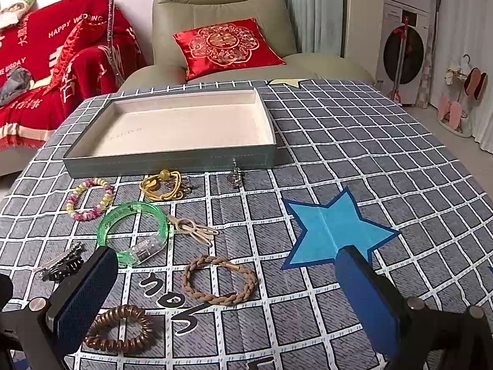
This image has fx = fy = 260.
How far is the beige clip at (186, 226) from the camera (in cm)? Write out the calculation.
True span: about 5.1 cm
Edges: (167, 219), (214, 238)
Span in pixels = sqrt((214 - 167)^2 + (238 - 219)^2) = 51 px
Distance from the camera = focal length * true span / span in pixels = 260 * 5.1 / 51 = 26.0 cm
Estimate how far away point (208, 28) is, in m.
1.083
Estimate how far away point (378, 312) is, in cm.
6.4
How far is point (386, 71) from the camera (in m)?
1.515
